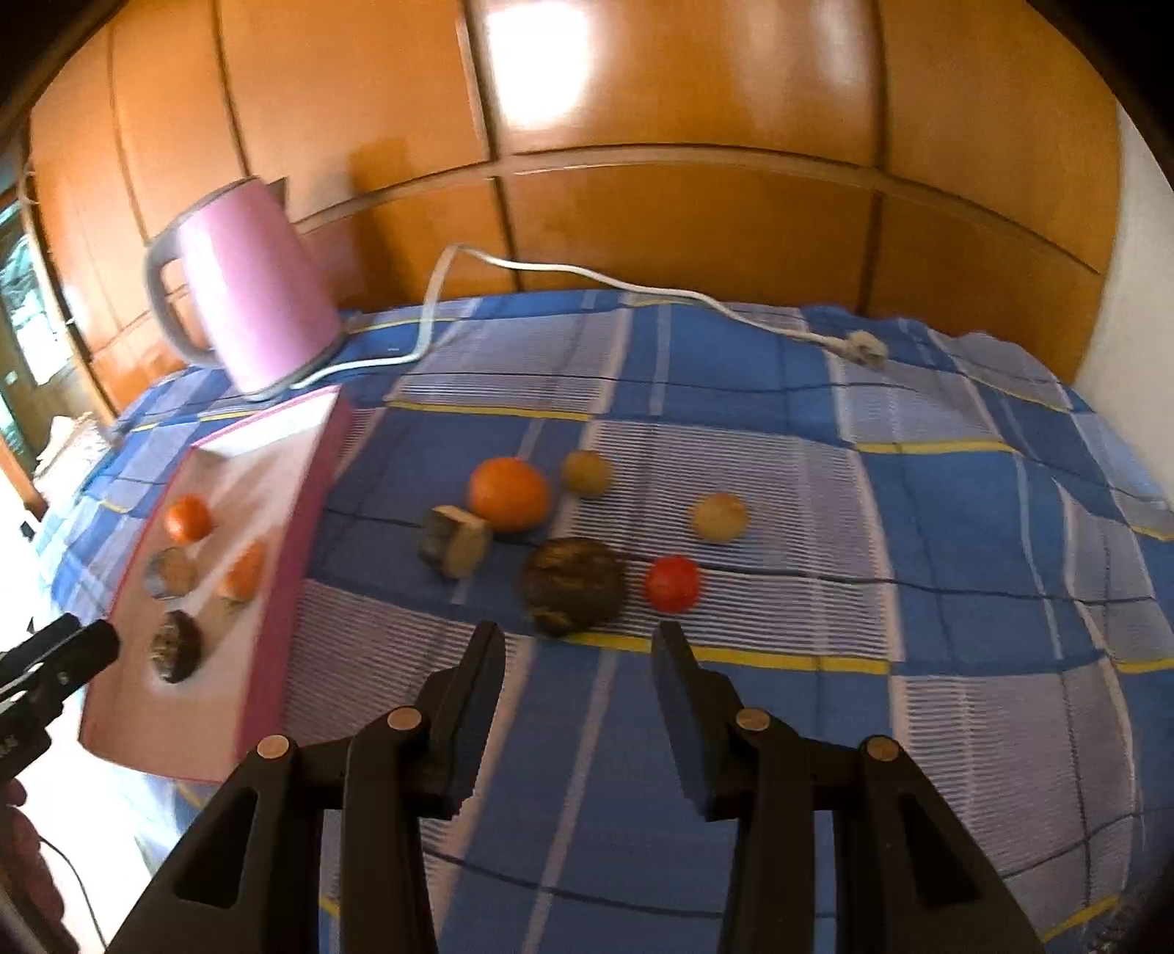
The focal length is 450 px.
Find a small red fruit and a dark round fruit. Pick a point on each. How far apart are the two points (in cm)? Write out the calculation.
Small red fruit: at (673, 584), depth ~ 18.6 cm
Dark round fruit: at (574, 584), depth ~ 18.7 cm
Difference across the image ~ 4.2 cm
Depth difference = 18.7 - 18.6 = 0.1 cm
Total distance = sqrt(difference across the image**2 + depth difference**2) = sqrt(4.2**2 + 0.1**2) = 4.2 cm
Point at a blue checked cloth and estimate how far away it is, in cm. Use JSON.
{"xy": [954, 558], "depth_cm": 19.0}
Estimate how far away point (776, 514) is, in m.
0.228
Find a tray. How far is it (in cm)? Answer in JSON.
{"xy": [294, 558], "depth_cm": 21.7}
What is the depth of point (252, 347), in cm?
35.6
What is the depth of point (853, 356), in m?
0.308
